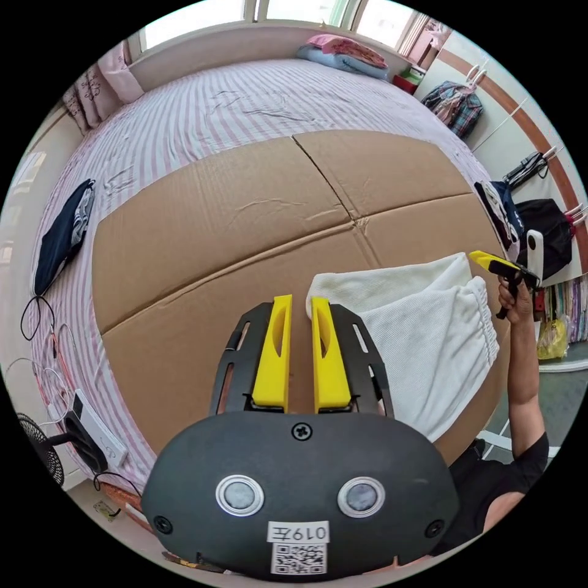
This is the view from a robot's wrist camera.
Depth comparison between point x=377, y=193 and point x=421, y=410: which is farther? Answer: point x=377, y=193
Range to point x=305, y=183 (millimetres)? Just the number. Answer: 290
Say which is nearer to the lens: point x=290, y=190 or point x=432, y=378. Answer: point x=432, y=378
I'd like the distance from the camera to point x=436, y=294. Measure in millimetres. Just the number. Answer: 241
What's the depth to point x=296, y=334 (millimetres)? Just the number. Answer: 250
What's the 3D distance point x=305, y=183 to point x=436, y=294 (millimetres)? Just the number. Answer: 315
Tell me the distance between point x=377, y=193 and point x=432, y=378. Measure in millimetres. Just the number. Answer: 379
